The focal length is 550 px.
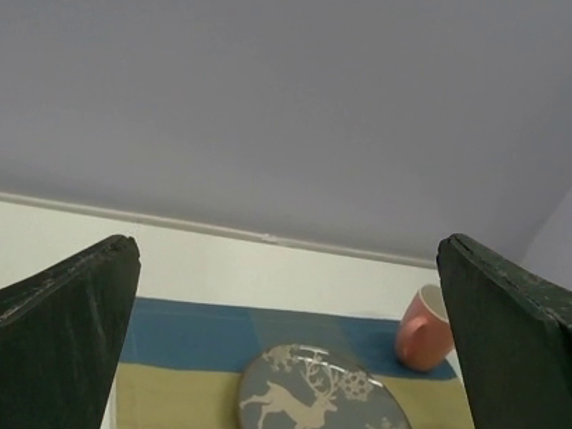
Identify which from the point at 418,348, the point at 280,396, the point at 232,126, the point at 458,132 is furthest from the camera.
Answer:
the point at 458,132

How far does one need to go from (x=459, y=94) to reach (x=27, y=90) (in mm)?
621

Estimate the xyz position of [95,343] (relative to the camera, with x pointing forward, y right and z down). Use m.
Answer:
(0.125, -0.042, 0.028)

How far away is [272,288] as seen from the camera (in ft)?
2.601

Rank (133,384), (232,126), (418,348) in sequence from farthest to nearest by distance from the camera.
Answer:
(232,126) > (418,348) > (133,384)

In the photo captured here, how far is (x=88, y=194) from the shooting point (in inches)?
31.39

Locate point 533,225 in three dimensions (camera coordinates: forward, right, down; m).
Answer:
(1.073, 0.495, 0.022)

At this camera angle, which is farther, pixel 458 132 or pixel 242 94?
pixel 458 132

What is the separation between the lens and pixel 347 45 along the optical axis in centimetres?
75.4

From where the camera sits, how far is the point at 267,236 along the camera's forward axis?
2.963 ft

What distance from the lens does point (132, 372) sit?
0.584 metres

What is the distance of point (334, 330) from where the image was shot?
76.7cm

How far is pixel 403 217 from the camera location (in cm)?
97.4

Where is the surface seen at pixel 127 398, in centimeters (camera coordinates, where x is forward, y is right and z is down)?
(55.6, -15.6, 18.2)

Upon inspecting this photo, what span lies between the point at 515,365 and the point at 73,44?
2.262 feet

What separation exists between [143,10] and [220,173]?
26.2 cm

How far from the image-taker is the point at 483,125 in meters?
0.895

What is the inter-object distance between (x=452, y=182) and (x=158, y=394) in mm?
617

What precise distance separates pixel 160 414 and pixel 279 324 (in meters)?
0.218

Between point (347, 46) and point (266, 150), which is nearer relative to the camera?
point (347, 46)

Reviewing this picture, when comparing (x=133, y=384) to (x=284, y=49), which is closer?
(x=133, y=384)

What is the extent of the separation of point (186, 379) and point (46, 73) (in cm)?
41.1

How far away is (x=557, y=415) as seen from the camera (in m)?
0.082
